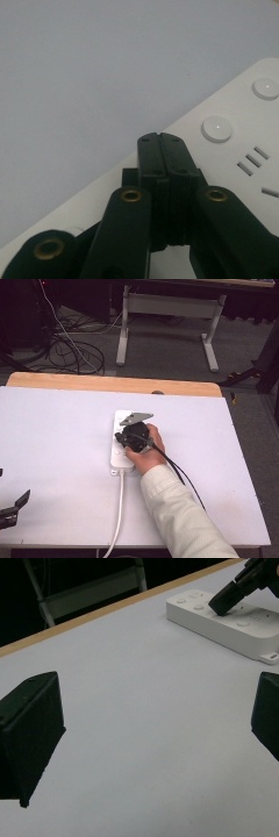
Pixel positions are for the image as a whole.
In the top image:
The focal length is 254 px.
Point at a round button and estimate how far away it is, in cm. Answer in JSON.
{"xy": [216, 128], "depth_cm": 12.5}
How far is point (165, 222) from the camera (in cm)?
7.4
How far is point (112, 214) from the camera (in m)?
0.062
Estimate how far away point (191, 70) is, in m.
0.195
